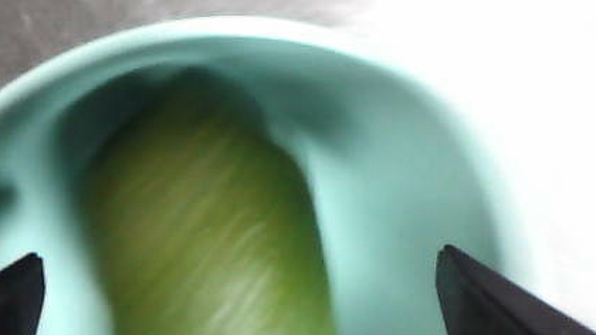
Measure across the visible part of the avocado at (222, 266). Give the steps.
Real size ≈ 4.6 cm
Edge pixels: (103, 292), (321, 245)
Size in pixels = √((321 - 103)² + (292 - 245)²) = 223 px
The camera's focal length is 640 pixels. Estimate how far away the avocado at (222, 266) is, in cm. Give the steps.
Depth = focal length × real size / size in pixels = 640 × 4.6 / 223 = 13.2 cm
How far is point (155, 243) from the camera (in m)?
0.12
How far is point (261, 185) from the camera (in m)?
0.13
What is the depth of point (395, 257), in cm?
18.0
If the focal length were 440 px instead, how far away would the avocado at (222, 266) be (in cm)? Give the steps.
Depth = focal length × real size / size in pixels = 440 × 4.6 / 223 = 9.1 cm
